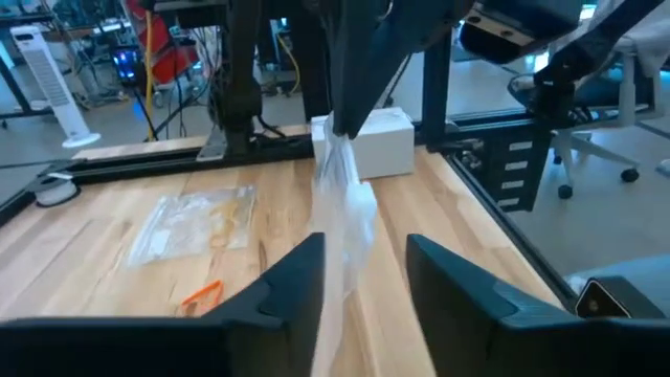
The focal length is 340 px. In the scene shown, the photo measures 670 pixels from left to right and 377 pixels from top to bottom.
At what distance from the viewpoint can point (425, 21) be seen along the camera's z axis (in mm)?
153

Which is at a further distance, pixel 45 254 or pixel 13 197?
pixel 13 197

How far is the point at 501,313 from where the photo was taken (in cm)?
5.9

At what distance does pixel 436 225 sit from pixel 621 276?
0.194 meters

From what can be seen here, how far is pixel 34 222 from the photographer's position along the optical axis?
529 millimetres

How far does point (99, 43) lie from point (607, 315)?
5107mm

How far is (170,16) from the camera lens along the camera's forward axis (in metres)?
0.910

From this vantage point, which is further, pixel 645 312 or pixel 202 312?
pixel 202 312

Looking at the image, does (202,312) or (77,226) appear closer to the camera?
(202,312)

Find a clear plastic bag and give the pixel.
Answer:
(344, 204)

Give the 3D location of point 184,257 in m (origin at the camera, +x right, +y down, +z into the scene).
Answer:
(-0.193, 0.082, 0.427)

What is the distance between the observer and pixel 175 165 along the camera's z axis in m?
0.626

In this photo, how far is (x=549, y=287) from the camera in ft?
1.111

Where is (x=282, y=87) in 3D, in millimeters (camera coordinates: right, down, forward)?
(-623, -1170, 3795)

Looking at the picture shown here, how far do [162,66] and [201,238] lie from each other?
365.1 centimetres

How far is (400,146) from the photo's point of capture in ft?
1.729

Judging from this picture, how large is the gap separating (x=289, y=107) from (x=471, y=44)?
3.231 metres

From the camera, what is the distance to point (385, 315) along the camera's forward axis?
327 mm
